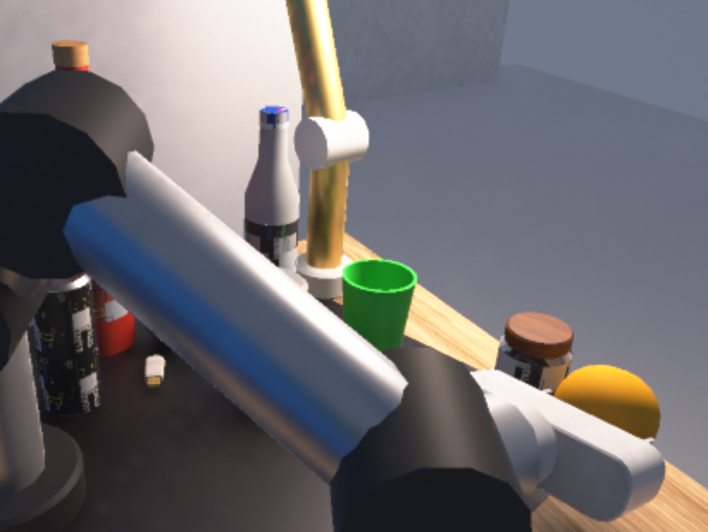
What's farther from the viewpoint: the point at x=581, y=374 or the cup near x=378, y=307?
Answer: The cup near x=378, y=307, it's more distant.
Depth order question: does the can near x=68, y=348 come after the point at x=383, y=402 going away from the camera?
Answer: Yep
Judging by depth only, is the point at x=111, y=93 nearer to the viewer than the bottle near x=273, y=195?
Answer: Yep
